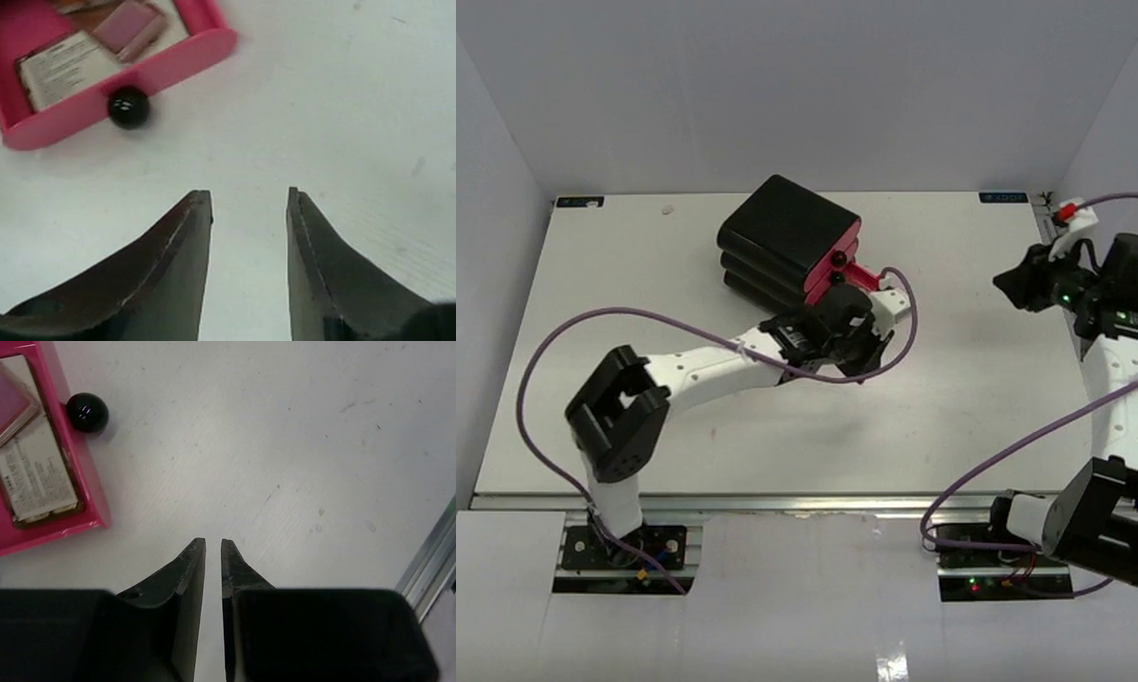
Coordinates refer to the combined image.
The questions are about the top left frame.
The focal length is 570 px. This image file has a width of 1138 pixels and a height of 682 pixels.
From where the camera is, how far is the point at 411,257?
0.353 meters

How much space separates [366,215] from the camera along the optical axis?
366 mm

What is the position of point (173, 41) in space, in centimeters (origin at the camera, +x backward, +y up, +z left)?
(-40.8, 9.3, 3.9)

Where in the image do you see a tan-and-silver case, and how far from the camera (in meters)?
[66,68], 0.421 meters

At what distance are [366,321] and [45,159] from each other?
15.41 inches

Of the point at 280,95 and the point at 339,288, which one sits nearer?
the point at 339,288

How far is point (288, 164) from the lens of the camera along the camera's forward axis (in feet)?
1.270

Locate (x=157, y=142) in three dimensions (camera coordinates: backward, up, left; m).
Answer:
(-0.413, 0.020, 0.050)

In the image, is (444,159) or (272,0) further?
(272,0)

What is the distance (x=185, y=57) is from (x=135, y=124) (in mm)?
57

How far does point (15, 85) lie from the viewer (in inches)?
16.95

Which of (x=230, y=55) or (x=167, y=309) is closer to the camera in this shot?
(x=167, y=309)

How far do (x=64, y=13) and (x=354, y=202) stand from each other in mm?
250

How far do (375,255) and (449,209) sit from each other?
0.056 meters

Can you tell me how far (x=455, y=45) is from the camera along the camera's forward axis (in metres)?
0.383

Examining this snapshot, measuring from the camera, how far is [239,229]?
1.256ft

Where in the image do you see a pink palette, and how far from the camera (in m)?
(134, 28), 0.405 m

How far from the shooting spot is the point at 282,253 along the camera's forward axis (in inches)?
14.65

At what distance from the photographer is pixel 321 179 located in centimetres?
37.9
